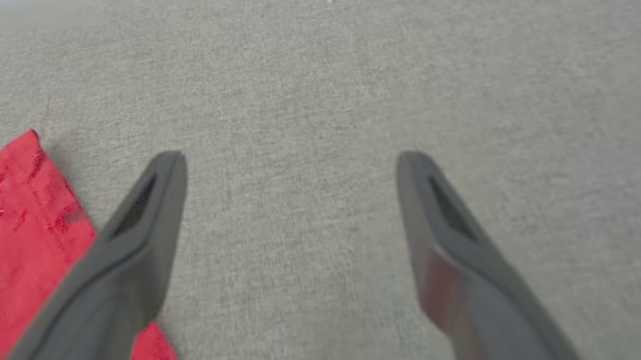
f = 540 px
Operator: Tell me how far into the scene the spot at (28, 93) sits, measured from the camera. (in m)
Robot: 0.277 m.
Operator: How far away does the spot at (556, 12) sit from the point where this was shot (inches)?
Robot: 9.7 in.
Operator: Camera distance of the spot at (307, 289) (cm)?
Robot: 18.3 cm.
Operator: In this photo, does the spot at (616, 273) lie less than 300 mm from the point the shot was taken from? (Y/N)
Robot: Y.
